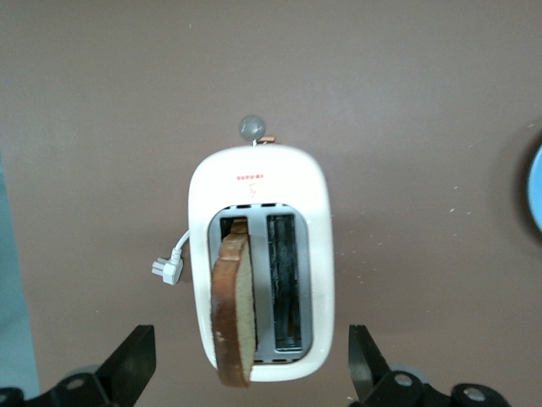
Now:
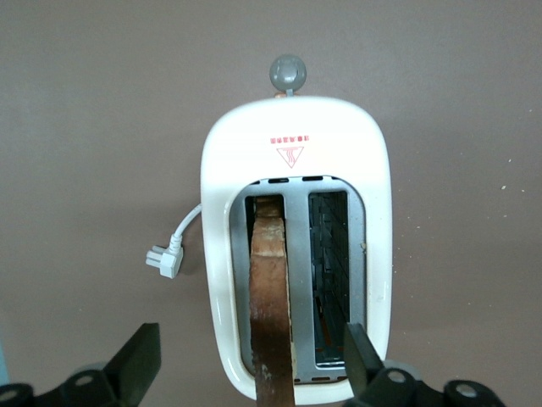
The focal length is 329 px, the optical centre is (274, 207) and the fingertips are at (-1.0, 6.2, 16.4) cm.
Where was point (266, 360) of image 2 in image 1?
[219, 328]
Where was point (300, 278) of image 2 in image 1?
[261, 280]
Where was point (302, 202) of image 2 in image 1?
[262, 222]
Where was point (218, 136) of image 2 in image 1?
[200, 175]
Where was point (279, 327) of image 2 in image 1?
[229, 306]
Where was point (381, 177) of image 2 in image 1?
[320, 204]
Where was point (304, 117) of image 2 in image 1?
[261, 161]
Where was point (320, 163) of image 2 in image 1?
[273, 193]
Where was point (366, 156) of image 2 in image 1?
[307, 188]
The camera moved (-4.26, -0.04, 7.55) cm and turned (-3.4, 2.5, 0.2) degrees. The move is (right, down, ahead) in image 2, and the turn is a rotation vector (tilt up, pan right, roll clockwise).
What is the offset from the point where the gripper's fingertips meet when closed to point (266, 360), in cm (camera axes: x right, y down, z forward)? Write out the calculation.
In image 1: (219, 328)
Lens distortion: small
Without the rotation = (219, 328) rotated by (3.4, -2.5, -0.2) degrees = (206, 307)
Disparity in x = 206 − 266 = -60 px
Pixels from centre = 206 − 274 = -68 px
Depth = (focal length × move right − pixels from centre × move ahead) / disparity = (329 × (-4.26) − (-68) × 7.55) / (-60) = (-1401.54 − (-513.4)) / (-60) = -888.14 / (-60) = 14.8 cm
Right of the camera = (x − centre x) × depth / focal length = (266 − 274) × 14.8 / 329 = -0.4 cm
Down from the camera = (y − centre y) × depth / focal length = (360 − 207) × 14.8 / 329 = 6.9 cm
From the fingertips = (right, down, depth) − fingertips = (-0.4, 6.9, 14.8) − (-1.0, 6.2, 16.4) = (0.6, 0.7, -1.6) cm
If I closed now, would that point be between the fingertips? yes
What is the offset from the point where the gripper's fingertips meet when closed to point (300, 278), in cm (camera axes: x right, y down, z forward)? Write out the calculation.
In image 1: (261, 280)
Lens distortion: small
Without the rotation = (261, 280) rotated by (3.4, -2.5, -0.2) degrees = (247, 260)
Disparity in x = 247 − 300 = -53 px
Pixels from centre = 247 − 274 = -27 px
Depth = (focal length × move right − pixels from centre × move ahead) / disparity = (329 × (-4.26) − (-27) × 7.55) / (-53) = (-1401.54 − (-203.85)) / (-53) = -1197.69 / (-53) = 22.6 cm
Right of the camera = (x − centre x) × depth / focal length = (300 − 274) × 22.6 / 329 = 1.8 cm
Down from the camera = (y − centre y) × depth / focal length = (278 − 207) × 22.6 / 329 = 4.9 cm
From the fingertips = (right, down, depth) − fingertips = (1.8, 4.9, 22.6) − (-1.0, 6.2, 16.4) = (2.8, -1.3, 6.2) cm
If I closed now, would that point be between the fingertips? no
